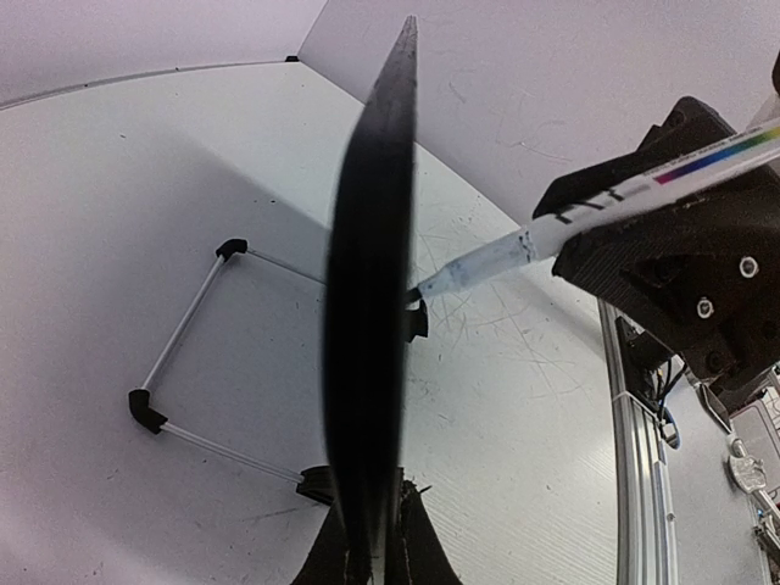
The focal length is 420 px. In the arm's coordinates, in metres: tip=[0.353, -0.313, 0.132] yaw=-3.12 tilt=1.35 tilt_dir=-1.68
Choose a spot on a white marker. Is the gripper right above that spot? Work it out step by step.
White marker: pixel (659, 188)
Spot straight below the gripper: (250, 564)
Gap right in the picture ≈ 0.030 m
Gap up in the picture ≈ 0.043 m
Picture right, in the arm's axes = (cos(yaw), sin(yaw)) = (cos(-3.12), sin(-3.12)) = (-1.000, -0.022)
Picture up, in the arm's axes = (-sin(yaw), cos(yaw)) = (0.022, -1.000)
Move = gap right × picture right + gap up × picture up = 0.030 × (-1.000, -0.022) + 0.043 × (0.022, -1.000) = (-0.029, -0.044) m
New position = tip + move = (0.353, -0.313) + (-0.029, -0.044) = (0.324, -0.357) m
Length of the move = √((-0.029)² + (-0.044)²) = 0.053 m
Lined up (within 0.02 m)? 0.053 ≥ 0.02, so no
